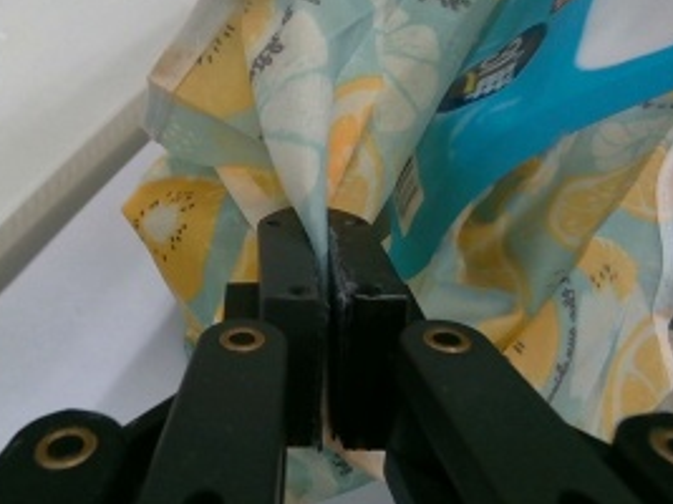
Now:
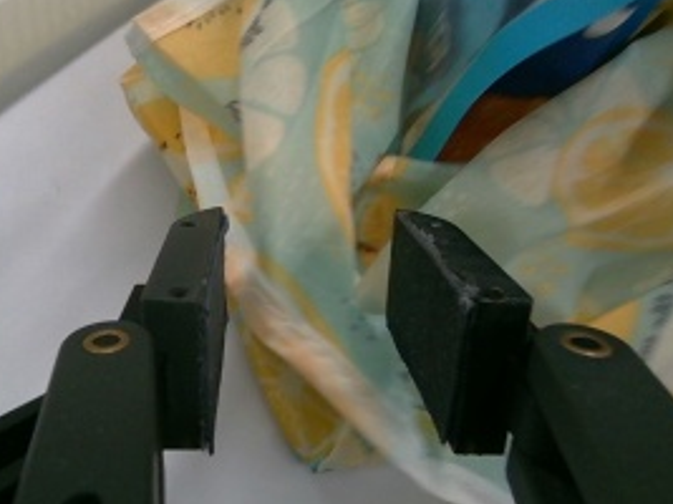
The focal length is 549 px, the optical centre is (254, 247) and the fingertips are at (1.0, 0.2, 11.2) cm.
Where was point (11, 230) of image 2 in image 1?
[49, 348]
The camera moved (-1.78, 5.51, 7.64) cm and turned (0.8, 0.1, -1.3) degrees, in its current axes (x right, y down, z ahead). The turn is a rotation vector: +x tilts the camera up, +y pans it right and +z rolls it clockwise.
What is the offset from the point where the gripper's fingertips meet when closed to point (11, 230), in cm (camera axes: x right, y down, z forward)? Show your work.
Match in image 1: (49, 348)
Lens distortion: small
Corrected for the turn = (49, 348) rotated by (-0.8, -0.1, 1.3) degrees = (45, 351)
Disparity in y = 351 - 230 = 121 px
Pixels from centre = 351 - 247 = 104 px
Depth = (focal length * move down - pixels from centre * move ahead) / disparity = (549 * 5.51 - 104 * 7.64) / 121 = (3024.99 - 794.56) / 121 = 2230.43 / 121 = 18.4 cm
Right of the camera = (x - centre x) * depth / focal length = (11 - 254) * 18.4 / 549 = -8.1 cm
Down from the camera = (y - centre y) * depth / focal length = (230 - 247) * 18.4 / 549 = -0.6 cm
From the fingertips = (right, down, depth) - fingertips = (-8.1, -0.6, 18.4) - (1.0, 0.2, 11.2) = (-9.1, -0.8, 7.2) cm
Between the fingers? no
